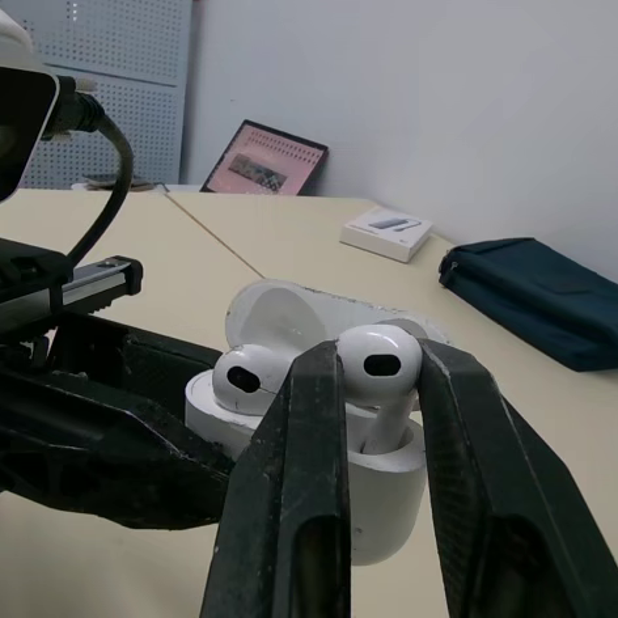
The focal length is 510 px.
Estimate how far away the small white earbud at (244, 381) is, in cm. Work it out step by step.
Real size ≈ 1.5 cm
Edges: (229, 410), (263, 347)
Apparent size = √((263 − 229)² + (410 − 347)²) = 72 px
Depth = focal length × real size / apparent size = 510 × 1.5 / 72 = 10.6 cm
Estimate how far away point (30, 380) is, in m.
0.10
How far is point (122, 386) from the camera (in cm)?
13.6
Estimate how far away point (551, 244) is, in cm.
68.9
